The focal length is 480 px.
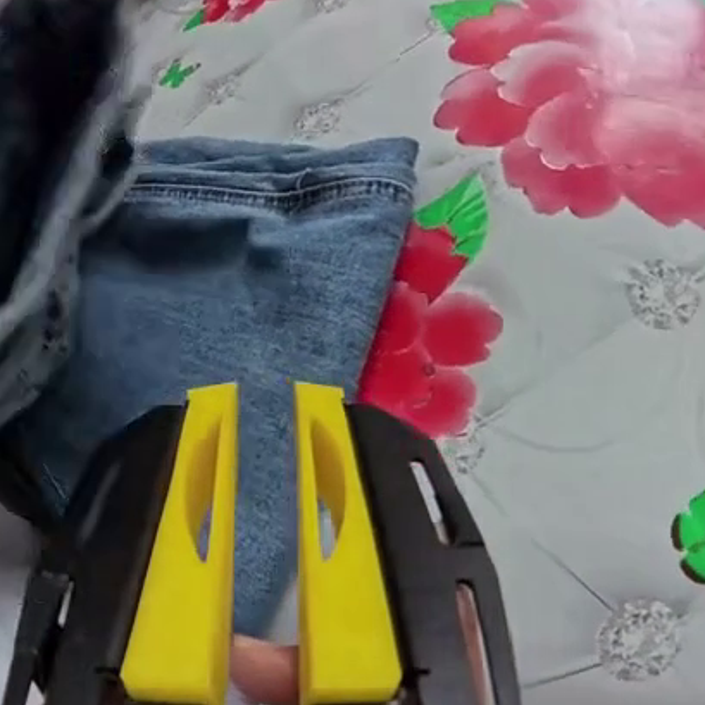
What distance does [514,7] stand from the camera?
37.6 cm

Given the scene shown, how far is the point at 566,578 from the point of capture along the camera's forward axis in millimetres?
242

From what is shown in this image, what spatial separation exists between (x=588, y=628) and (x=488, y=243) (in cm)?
24.0

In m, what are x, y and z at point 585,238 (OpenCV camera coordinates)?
(0.151, -0.074, 0.299)

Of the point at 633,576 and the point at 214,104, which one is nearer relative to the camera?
the point at 633,576

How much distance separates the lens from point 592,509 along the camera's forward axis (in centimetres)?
25.0

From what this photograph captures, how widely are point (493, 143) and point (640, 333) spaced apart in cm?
16.9

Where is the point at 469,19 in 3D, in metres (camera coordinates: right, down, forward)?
(0.120, -0.301, 0.392)

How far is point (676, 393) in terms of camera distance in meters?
0.25

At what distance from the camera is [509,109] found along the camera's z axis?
34.7 cm

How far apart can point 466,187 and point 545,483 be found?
0.677 ft

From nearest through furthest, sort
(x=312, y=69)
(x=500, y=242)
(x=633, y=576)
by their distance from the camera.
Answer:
(x=633, y=576) → (x=500, y=242) → (x=312, y=69)

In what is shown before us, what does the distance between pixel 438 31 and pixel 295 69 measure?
5.93 inches

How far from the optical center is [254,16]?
53.5cm

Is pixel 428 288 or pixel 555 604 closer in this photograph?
pixel 555 604

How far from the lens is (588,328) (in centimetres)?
28.4

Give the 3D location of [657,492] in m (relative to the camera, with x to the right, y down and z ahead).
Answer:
(0.172, 0.070, 0.239)

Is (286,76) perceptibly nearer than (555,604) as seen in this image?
No

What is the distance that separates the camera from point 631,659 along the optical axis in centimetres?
21.1

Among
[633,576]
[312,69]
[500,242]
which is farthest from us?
[312,69]

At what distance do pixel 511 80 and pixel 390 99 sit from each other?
10.3cm

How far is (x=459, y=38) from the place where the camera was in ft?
1.28

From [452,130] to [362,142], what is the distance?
0.231 ft
